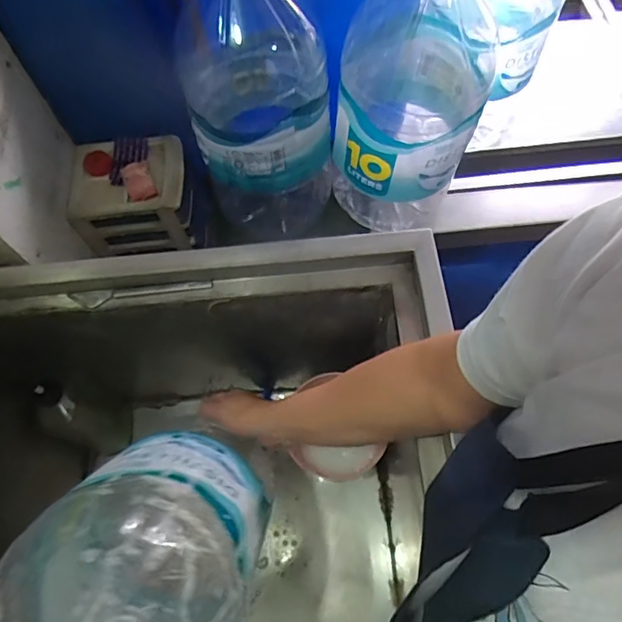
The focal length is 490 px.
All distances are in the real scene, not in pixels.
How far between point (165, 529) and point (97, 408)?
0.528 meters

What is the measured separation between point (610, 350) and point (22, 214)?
24.25 inches

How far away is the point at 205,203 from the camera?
874 millimetres

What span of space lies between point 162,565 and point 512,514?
239 millimetres

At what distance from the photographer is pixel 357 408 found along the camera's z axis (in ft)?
1.458

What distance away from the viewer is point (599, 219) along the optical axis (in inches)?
9.77

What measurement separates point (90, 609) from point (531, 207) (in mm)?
841

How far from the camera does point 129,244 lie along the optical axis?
780 millimetres

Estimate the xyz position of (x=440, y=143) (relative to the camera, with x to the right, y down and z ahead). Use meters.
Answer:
(0.164, -0.211, 0.622)

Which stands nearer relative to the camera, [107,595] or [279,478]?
[107,595]

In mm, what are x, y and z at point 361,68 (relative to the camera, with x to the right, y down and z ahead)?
(71, -337, 685)

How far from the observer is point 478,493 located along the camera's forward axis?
27.6 cm

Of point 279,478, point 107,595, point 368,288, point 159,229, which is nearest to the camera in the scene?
point 107,595

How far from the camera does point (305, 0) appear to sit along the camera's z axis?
0.608 metres

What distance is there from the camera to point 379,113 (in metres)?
0.600

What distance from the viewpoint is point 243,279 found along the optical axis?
56.3cm

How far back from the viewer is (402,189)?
0.708m

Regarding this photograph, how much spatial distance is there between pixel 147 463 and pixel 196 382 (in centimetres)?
46.1

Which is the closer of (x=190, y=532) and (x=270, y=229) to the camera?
(x=190, y=532)

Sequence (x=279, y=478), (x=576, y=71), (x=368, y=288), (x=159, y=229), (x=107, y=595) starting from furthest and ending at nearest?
(x=576, y=71), (x=279, y=478), (x=159, y=229), (x=368, y=288), (x=107, y=595)

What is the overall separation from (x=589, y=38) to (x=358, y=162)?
0.756m

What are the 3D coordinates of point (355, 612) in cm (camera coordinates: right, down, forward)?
(6.8, 46.4, 75.7)

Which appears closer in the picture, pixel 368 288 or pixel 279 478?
pixel 368 288
